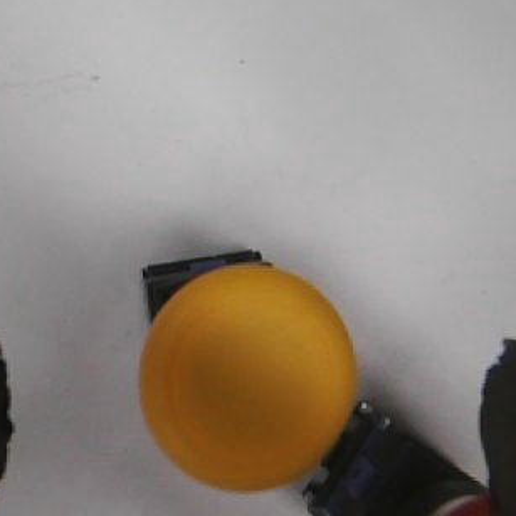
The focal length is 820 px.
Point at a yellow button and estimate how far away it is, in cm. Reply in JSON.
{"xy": [246, 363], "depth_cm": 14.3}
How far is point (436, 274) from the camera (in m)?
0.227
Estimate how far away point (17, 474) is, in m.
0.207
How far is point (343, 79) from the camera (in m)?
0.226
